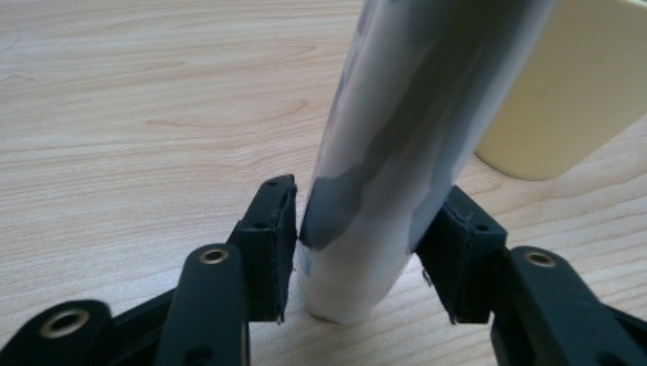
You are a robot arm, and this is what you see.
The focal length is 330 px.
Of point column 383, row 232 and point column 232, row 168, the one farther from the camera is point column 232, row 168.
Between the smooth cylindrical tube near column 397, row 153 and point column 339, row 267, the one lying at greater depth is point column 339, row 267.
Between point column 165, row 69 and point column 66, row 165, the one that comes first in depth is point column 66, row 165.
Point column 339, row 267 and the smooth cylindrical tube near column 397, row 153 sit about 3.8 centimetres from each other.
Point column 165, row 69 and point column 22, row 194 are 11.4 centimetres apart.
Point column 22, row 194 lies at roughly 16.2 centimetres from the camera.
